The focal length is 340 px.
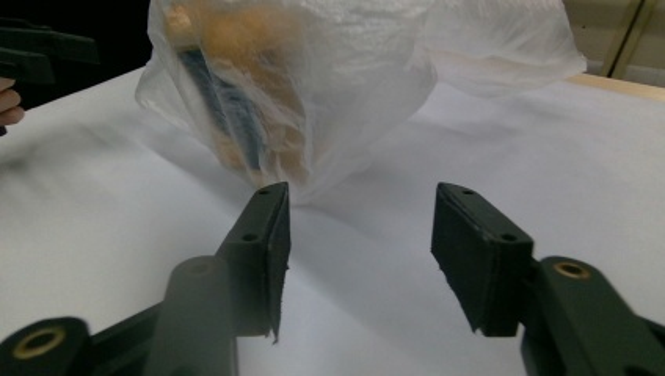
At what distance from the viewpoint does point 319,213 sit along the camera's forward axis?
25.9 cm

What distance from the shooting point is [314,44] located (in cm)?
18.7

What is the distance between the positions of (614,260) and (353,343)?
160 millimetres

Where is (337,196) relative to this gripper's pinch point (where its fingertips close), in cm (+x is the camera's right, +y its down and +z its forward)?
(-0.4, 0.1, 15.8)

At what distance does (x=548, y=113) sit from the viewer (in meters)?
0.31

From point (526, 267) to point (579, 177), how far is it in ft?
0.75

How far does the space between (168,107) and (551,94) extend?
0.37 meters

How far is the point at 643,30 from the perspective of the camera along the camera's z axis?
1115 mm

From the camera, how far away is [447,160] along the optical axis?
0.28 metres

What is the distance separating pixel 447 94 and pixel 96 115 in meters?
0.44

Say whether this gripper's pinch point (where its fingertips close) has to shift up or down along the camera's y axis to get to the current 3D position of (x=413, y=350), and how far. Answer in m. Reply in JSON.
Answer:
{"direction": "down", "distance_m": 0.079}

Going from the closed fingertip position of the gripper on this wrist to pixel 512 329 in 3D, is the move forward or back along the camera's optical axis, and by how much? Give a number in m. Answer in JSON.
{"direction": "back", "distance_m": 0.039}

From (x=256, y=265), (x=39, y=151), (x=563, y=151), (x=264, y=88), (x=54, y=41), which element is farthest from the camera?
(x=39, y=151)

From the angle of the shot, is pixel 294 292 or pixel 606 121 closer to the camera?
pixel 294 292

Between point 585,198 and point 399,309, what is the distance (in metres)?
0.15

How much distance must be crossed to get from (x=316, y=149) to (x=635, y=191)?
8.69 inches

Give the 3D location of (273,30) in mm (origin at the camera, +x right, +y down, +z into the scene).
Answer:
(-32, -86, 187)

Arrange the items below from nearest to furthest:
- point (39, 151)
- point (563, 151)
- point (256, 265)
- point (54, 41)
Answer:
point (256, 265) < point (563, 151) < point (54, 41) < point (39, 151)

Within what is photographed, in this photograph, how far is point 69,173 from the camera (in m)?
0.35

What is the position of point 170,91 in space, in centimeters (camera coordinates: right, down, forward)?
(-14.4, -8.6, 30.3)

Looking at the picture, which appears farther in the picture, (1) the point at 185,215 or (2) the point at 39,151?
(2) the point at 39,151

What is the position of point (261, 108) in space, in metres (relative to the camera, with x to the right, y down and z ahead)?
(-0.043, -0.048, 0.209)

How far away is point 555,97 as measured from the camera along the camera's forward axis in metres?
0.33

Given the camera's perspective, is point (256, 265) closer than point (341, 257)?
Yes

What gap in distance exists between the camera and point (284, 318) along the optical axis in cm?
20.2

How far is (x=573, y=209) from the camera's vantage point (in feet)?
0.75

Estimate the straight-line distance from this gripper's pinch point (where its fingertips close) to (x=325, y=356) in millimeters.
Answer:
110
